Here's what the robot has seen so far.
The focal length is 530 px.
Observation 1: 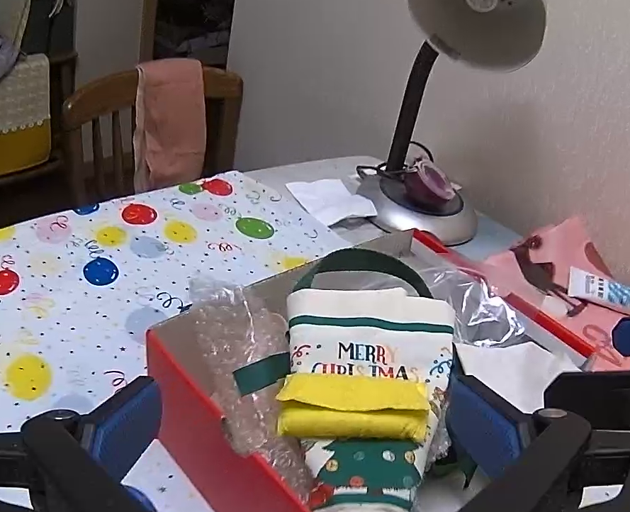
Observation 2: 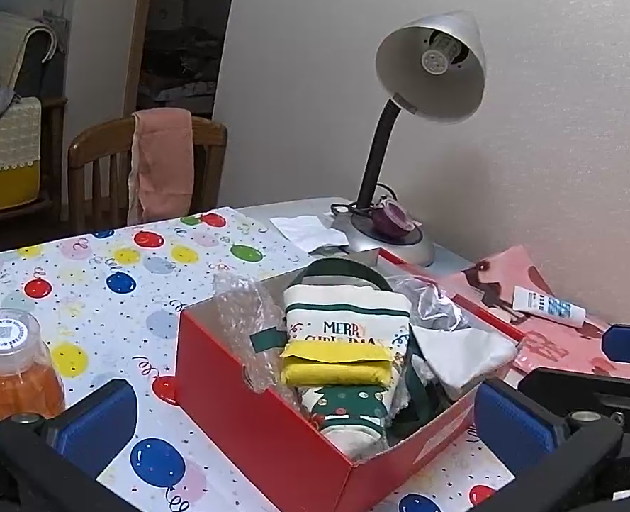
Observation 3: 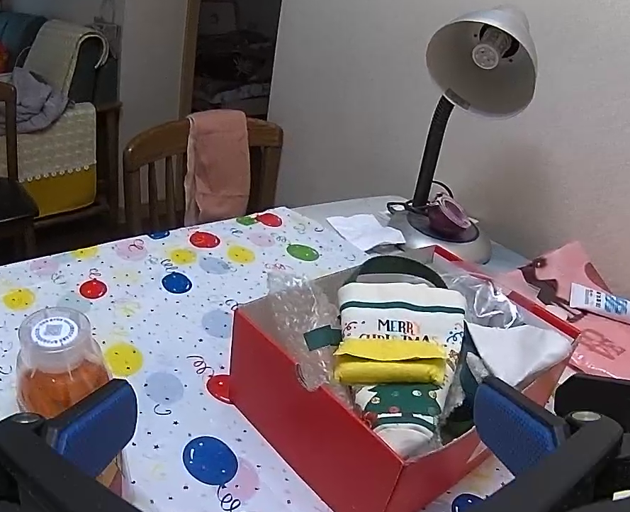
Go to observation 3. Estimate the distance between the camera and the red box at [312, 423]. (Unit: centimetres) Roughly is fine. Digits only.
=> 38
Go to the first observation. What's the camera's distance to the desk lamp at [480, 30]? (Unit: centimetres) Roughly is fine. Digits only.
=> 48
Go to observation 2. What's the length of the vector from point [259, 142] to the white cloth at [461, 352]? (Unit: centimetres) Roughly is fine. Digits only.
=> 89
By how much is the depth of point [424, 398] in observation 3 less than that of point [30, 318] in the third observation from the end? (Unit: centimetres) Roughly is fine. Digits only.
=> 6
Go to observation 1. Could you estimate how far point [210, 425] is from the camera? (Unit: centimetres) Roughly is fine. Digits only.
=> 28
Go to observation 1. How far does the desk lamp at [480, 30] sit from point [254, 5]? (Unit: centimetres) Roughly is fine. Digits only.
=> 72
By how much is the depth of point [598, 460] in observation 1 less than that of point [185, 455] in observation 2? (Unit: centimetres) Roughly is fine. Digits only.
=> 34
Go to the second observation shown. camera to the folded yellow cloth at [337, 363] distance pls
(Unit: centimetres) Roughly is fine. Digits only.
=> 40
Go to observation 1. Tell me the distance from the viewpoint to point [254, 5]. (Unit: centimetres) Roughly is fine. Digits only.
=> 105
